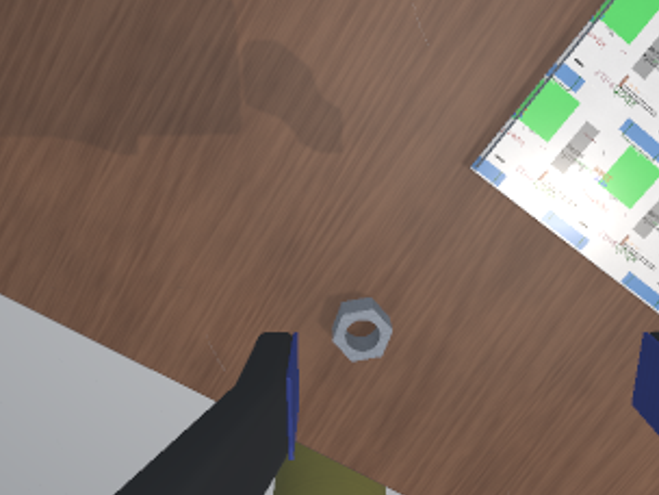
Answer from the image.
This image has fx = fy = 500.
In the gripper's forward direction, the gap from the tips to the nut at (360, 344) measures 12.3 centimeters.
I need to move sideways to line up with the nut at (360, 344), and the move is 1.8 centimeters to the left.
